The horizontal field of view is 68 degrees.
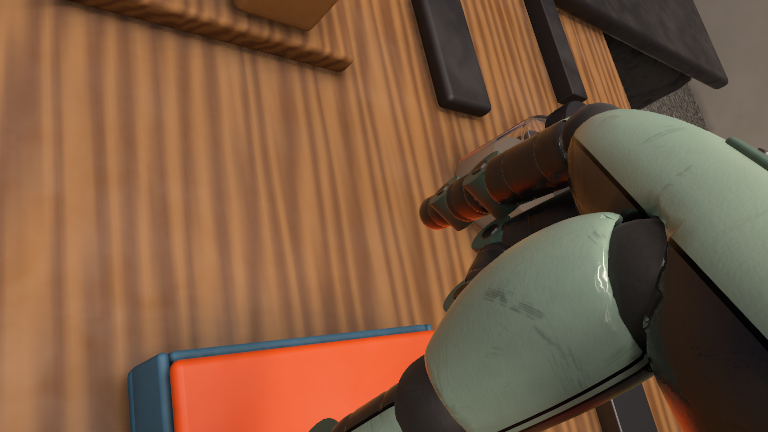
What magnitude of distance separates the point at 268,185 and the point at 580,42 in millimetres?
572

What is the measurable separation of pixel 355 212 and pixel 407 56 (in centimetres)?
17.8

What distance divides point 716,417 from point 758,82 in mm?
4506

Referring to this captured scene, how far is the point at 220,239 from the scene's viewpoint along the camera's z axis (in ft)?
1.045

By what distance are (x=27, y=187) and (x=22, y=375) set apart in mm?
86

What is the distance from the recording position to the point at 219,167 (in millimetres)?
335

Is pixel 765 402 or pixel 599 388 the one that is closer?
pixel 765 402

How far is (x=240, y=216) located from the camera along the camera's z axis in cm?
33.2

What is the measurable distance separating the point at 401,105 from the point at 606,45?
49.6 centimetres

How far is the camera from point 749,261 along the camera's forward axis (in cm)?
6.1

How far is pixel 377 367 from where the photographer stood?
28.6cm

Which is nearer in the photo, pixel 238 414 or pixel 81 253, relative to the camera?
pixel 238 414

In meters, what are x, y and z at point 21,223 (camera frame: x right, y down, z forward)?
(-0.165, 0.003, 0.258)

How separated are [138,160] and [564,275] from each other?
0.918 feet

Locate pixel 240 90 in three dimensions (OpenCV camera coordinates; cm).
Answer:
(-9.2, -8.1, 36.6)

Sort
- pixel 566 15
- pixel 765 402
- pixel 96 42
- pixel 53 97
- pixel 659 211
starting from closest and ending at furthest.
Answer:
pixel 765 402
pixel 659 211
pixel 53 97
pixel 96 42
pixel 566 15

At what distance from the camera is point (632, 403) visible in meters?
0.491

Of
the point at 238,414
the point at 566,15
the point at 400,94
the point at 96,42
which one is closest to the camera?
the point at 238,414

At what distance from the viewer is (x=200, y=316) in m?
0.295

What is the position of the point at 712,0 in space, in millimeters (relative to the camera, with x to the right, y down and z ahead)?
(2300, -1509, 3980)

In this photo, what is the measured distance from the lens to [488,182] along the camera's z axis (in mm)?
145

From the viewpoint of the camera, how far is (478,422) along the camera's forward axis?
8.4cm

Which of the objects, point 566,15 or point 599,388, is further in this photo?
point 566,15
